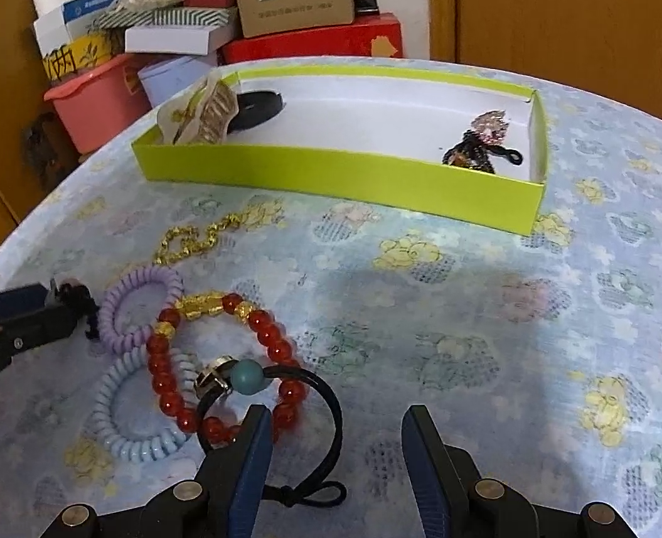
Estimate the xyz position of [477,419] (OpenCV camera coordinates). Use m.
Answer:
(0.053, 0.053, 0.123)

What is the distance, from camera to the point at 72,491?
115 millimetres

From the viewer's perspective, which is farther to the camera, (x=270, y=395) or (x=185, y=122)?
(x=185, y=122)

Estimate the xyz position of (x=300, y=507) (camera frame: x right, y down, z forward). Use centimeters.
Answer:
(-1.1, 7.8, 11.0)

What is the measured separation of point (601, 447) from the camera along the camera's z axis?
0.106 metres

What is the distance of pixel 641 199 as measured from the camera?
201 millimetres

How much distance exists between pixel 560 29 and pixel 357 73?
86.3 centimetres

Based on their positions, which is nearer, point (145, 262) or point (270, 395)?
point (270, 395)

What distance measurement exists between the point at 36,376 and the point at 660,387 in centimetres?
30.8

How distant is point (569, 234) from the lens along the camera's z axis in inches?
7.21

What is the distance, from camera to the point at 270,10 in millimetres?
708

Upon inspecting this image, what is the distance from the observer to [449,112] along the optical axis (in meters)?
0.289

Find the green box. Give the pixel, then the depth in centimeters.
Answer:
(337, 175), 20.8 centimeters

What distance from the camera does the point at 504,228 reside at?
18.7 centimetres

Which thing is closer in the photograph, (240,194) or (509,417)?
(509,417)

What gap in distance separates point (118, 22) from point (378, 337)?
92.0 cm

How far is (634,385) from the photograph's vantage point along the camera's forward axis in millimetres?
119

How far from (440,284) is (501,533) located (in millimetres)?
123

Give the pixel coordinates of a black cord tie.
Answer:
(319, 451)
